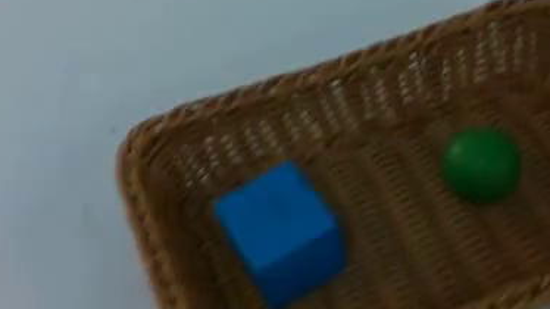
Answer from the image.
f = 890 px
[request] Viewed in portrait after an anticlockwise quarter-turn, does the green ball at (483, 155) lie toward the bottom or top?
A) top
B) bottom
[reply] A
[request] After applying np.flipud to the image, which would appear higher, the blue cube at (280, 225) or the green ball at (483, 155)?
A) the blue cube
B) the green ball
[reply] A
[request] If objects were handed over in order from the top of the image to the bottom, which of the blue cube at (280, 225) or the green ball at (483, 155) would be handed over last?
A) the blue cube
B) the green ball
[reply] A
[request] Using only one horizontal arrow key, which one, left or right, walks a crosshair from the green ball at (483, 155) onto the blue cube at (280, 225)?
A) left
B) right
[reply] A
